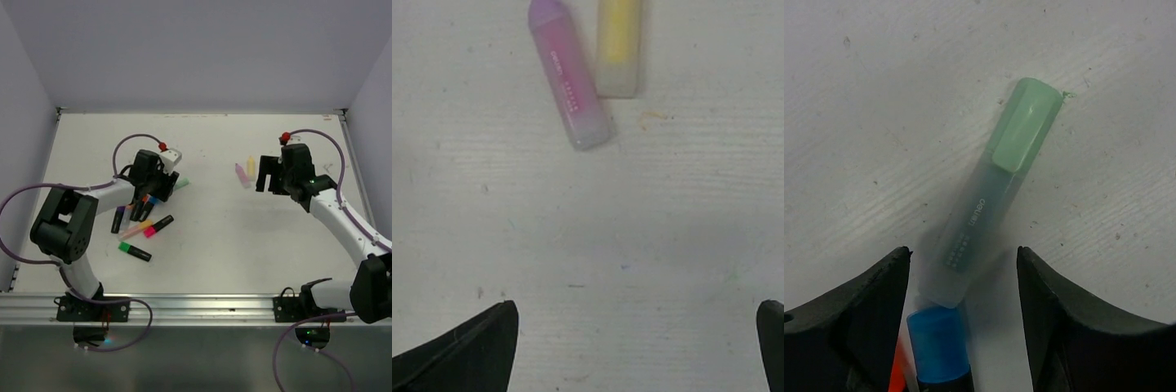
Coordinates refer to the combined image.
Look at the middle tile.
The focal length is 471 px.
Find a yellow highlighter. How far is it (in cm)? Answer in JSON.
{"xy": [620, 24], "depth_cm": 25.6}
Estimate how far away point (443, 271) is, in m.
0.297
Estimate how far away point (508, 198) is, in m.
0.287
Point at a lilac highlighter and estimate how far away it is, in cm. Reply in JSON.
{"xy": [566, 77], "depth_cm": 26.2}
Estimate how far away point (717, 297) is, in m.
0.272
